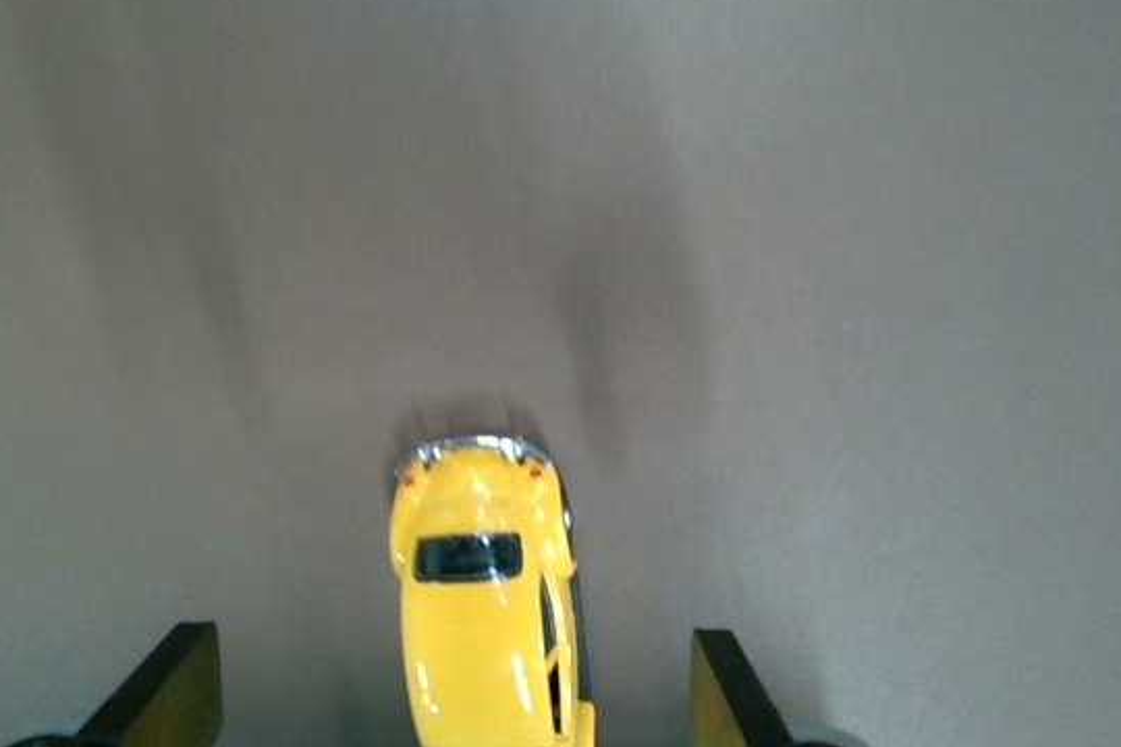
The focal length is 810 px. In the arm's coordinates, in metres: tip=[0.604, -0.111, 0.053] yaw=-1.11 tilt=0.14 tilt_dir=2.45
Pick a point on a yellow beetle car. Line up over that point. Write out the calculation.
Yellow beetle car: pixel (484, 654)
Going straight down, the gripper lands at: (478, 601)
Offset right in the picture ≈ 0.000 m
Offset up in the picture ≈ -0.013 m
Picture right, in the arm's axes = (cos(yaw), sin(yaw)) = (cos(-1.11), sin(-1.11)) = (0.445, -0.896)
Picture up, in the arm's axes = (-sin(yaw), cos(yaw)) = (0.896, 0.445)
Move = offset right × picture right + offset up × picture up = 0.000 × (0.445, -0.896) + (-0.013) × (0.896, 0.445) = (-0.012, -0.006) m
New position = tip + move = (0.604, -0.111) + (-0.012, -0.006) = (0.592, -0.117) m
Distance to move = √((-0.012)² + (-0.006)²) = 0.013 m
Already lined up (within 0.02 m)? 0.013 < 0.02, so yes
